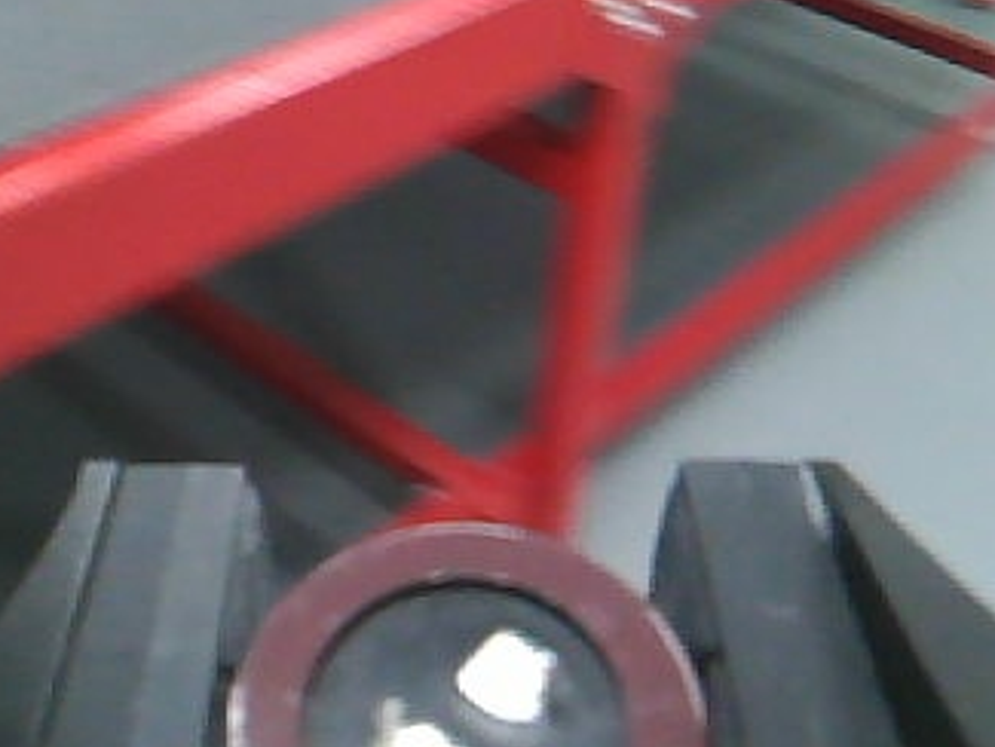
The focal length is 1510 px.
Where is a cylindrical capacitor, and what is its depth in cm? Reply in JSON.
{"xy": [466, 733], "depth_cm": 9.3}
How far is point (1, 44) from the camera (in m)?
0.762
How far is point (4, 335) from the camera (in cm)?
66.7
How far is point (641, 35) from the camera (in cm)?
96.5
